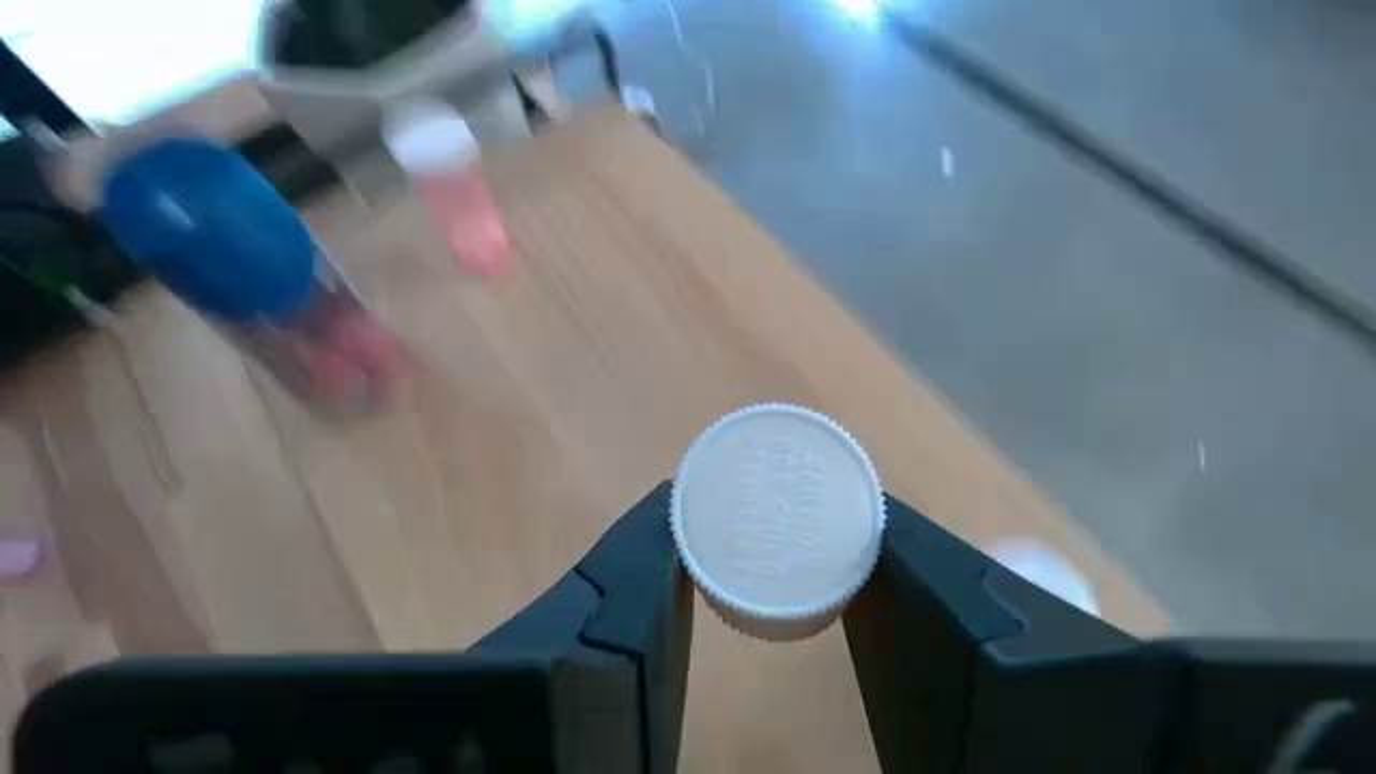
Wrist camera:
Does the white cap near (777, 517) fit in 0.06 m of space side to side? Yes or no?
Yes.

